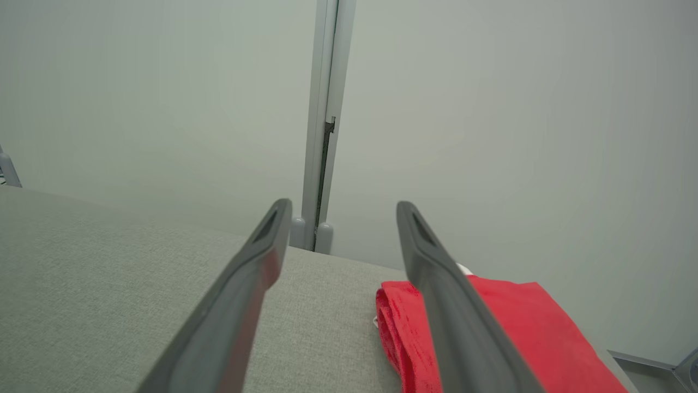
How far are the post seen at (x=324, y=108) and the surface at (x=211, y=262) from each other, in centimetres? 37.4
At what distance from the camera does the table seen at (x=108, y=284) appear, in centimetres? 27.1
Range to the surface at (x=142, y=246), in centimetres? 33.8
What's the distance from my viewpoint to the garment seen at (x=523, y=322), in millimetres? 244
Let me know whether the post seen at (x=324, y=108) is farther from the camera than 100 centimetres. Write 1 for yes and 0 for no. 0
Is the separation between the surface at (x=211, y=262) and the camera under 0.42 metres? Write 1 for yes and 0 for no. 1
